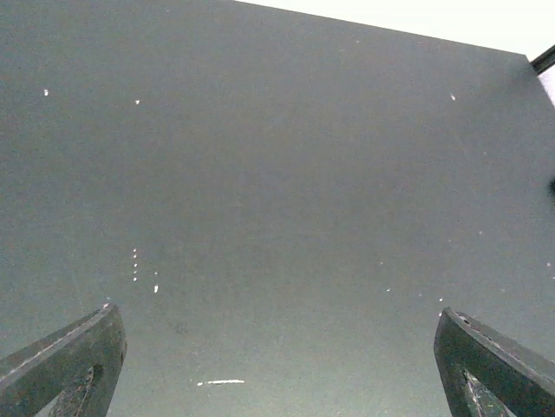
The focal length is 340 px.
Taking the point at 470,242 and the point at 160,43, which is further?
the point at 470,242

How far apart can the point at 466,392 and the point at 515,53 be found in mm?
894

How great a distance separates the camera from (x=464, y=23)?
63.0cm

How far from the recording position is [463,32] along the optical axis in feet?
2.131

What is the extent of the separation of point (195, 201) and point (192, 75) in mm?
165

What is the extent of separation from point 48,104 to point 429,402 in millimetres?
502

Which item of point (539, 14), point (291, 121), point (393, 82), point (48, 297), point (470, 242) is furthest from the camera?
point (539, 14)

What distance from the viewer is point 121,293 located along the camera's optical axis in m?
0.298

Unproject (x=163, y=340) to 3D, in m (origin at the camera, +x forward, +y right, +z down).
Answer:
(0.296, -0.101, 0.113)

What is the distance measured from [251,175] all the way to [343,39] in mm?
307

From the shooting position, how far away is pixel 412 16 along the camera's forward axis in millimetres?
587

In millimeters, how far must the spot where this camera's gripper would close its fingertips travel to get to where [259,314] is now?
249

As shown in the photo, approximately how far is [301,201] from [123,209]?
7.49 inches

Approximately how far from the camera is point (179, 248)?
0.330m

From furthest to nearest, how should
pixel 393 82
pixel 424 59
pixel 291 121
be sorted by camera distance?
pixel 424 59 > pixel 393 82 > pixel 291 121

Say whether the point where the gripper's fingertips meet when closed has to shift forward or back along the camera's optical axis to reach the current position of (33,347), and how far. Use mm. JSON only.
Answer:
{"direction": "back", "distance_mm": 26}

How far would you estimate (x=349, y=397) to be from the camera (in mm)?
337

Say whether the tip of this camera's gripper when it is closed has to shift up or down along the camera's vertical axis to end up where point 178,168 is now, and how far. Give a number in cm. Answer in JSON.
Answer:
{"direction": "up", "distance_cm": 7.8}

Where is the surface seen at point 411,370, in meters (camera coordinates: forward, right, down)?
(0.371, 0.145, 0.174)

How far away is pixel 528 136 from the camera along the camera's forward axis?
2.072ft

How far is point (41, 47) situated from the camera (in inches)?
13.96

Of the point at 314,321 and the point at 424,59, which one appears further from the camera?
the point at 424,59

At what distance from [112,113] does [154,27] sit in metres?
0.139

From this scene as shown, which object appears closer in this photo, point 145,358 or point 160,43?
point 145,358

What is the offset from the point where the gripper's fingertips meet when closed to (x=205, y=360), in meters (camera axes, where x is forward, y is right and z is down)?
(0.207, -0.066, 0.100)

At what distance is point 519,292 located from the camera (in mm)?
475

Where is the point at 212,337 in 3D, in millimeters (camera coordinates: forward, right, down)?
(311, -61, 115)
